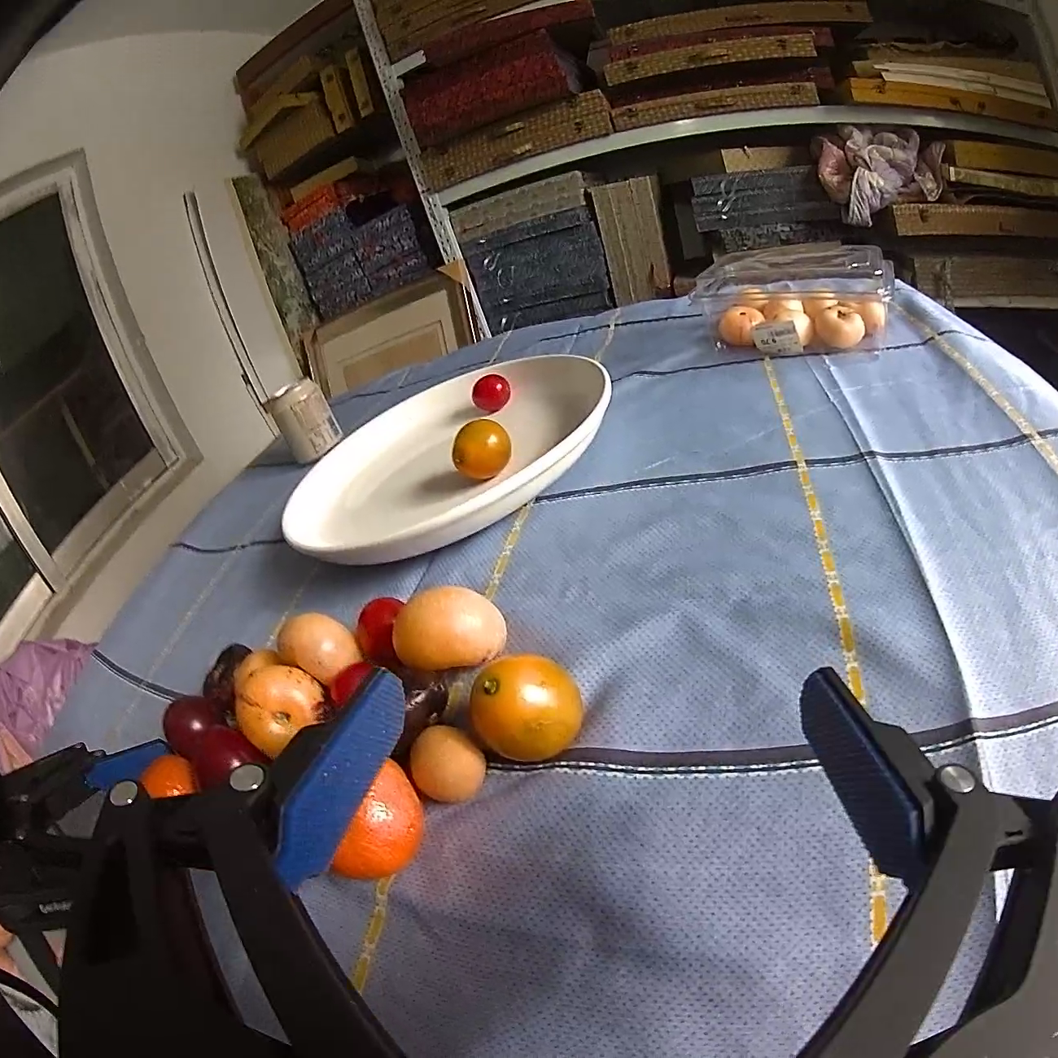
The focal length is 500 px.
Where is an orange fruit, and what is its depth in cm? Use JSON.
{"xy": [383, 835], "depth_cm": 12.7}
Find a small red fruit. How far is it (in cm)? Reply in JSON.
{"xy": [491, 391], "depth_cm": 40.0}
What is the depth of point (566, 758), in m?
0.164
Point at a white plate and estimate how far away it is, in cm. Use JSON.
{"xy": [387, 494], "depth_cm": 35.7}
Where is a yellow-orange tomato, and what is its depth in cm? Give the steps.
Position in the image: (483, 446)
Endpoints: (481, 418), (481, 479)
Apparent size = 479 − 418 = 61 px
True size ≈ 3.9 cm
Depth = focal length × true size / apparent size = 500 × 3.9 / 61 = 32.0 cm
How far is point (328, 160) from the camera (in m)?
1.193
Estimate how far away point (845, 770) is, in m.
0.081
